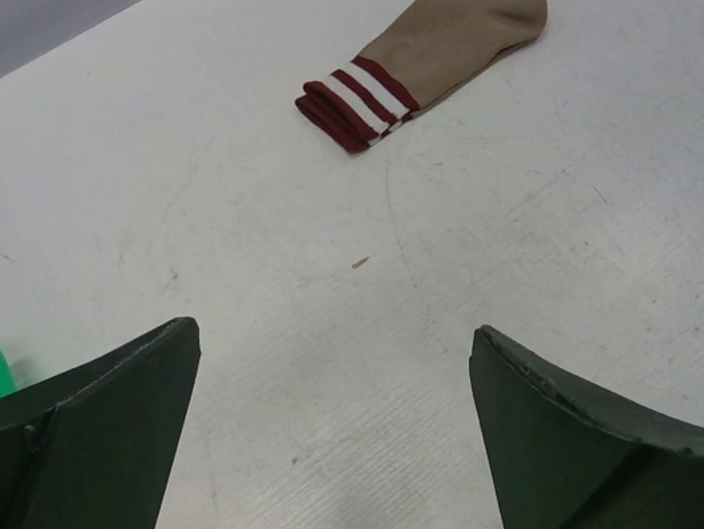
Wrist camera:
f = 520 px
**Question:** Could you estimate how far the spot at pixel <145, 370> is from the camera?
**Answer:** About 111 mm.

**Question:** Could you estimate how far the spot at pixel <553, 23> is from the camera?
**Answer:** About 396 mm.

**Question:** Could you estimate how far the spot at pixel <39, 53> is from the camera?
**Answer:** About 499 mm.

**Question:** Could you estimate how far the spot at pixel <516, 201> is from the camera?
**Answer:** About 334 mm.

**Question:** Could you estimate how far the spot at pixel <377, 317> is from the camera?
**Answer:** About 311 mm.

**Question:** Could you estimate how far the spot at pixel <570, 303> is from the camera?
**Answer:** About 300 mm.

